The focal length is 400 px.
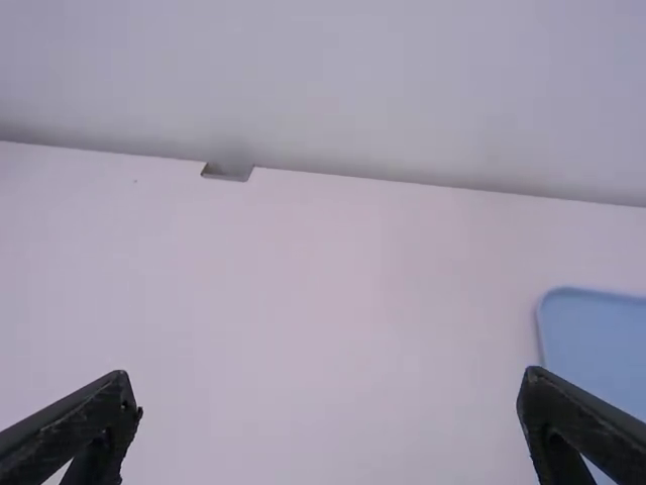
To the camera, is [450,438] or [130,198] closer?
[450,438]

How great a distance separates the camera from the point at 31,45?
478 millimetres

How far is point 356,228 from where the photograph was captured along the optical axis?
1.451 feet

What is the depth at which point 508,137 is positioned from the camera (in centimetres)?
44.5

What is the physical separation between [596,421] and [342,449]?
261 millimetres

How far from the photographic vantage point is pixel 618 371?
0.326 metres

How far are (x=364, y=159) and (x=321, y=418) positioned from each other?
1.049 ft

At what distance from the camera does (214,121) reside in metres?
0.509

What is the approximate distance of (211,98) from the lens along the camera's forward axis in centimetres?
48.4

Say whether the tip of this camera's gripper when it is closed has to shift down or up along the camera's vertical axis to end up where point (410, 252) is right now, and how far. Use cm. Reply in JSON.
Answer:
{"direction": "up", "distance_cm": 3.0}

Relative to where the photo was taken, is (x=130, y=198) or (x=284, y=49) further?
(x=130, y=198)

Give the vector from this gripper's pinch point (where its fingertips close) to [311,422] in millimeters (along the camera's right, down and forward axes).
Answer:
(-11, 103, 215)

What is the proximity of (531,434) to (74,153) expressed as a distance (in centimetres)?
63.6

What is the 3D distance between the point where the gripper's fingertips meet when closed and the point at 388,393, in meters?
0.248

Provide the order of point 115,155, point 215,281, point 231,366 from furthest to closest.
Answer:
point 115,155 > point 215,281 > point 231,366

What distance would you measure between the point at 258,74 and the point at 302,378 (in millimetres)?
332

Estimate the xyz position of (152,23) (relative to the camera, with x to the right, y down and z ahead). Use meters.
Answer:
(-0.187, -0.244, 0.427)

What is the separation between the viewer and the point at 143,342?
35.8cm

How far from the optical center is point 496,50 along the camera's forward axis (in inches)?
14.98

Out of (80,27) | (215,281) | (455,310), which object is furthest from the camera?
(80,27)

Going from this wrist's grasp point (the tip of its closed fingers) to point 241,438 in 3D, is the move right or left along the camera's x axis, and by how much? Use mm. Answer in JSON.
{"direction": "left", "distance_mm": 64}

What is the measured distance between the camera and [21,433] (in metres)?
0.065

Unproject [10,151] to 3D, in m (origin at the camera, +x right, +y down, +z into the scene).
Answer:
(-0.448, -0.137, 0.559)

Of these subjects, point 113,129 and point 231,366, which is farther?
point 113,129

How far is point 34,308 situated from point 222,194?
226 millimetres

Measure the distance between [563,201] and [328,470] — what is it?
1.296ft

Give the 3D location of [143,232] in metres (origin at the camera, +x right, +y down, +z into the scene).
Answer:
(-0.204, -0.016, 0.447)
